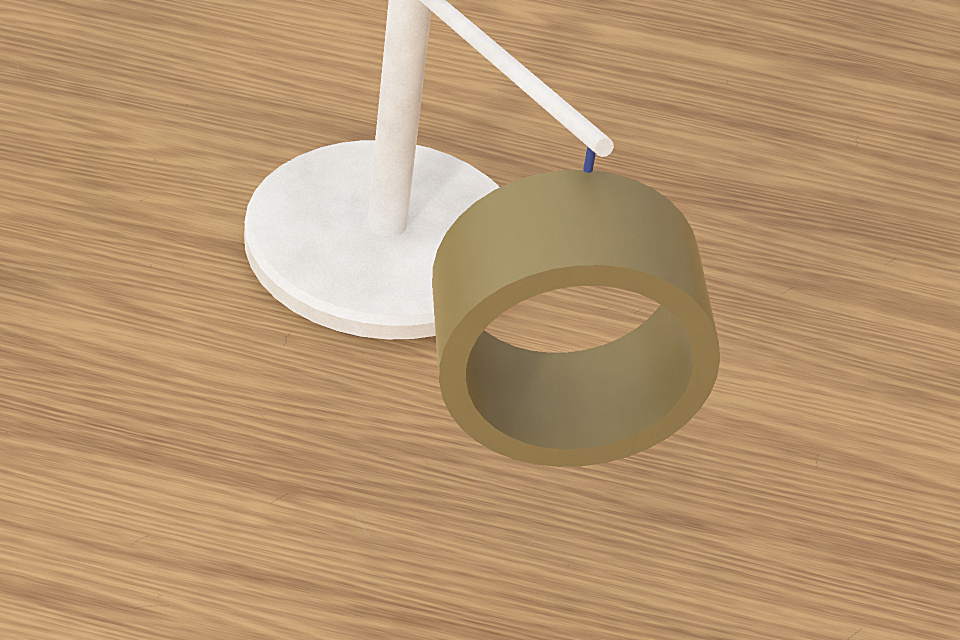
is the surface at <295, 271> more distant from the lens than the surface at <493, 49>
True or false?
true
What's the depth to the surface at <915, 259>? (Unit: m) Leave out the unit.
0.948
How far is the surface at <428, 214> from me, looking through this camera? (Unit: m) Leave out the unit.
0.911
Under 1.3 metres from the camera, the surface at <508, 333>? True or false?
true
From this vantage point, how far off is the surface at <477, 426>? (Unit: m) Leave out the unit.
0.695
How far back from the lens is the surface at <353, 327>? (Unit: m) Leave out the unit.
0.862
